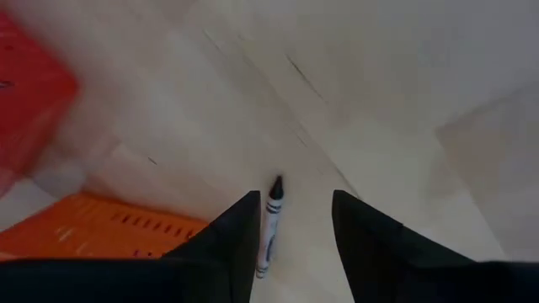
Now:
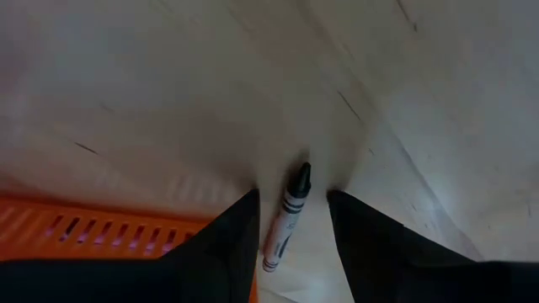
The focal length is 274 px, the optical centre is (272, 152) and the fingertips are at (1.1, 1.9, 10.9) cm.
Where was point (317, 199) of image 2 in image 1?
[291, 201]
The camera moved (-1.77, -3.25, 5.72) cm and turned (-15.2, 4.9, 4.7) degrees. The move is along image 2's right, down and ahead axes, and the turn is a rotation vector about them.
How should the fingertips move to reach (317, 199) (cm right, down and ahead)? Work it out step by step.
Match in image 1: (291, 201)
Lens distortion: small
With the camera's turn undone = (291, 201) rotated by (15.2, -4.9, -4.7) degrees = (268, 127)
Shift in y = 127 - 199 = -72 px
Pixels from centre = 127 - 152 = -25 px
Depth = (focal length × move down - pixels from centre × move ahead) / shift = (274 × (-3.25) - (-25) × 5.72) / (-72) = (-890.5 - (-143)) / (-72) = -747.5 / (-72) = 10.4 cm
Right of the camera = (x - centre x) × depth / focal length = (317 - 272) × 10.4 / 274 = 1.7 cm
Down from the camera = (y - centre y) × depth / focal length = (199 - 152) × 10.4 / 274 = 1.8 cm
From the fingertips = (right, down, depth) - fingertips = (1.7, 1.8, 10.4) - (1.1, 1.9, 10.9) = (0.6, -0.1, -0.5) cm
Between the fingers? yes
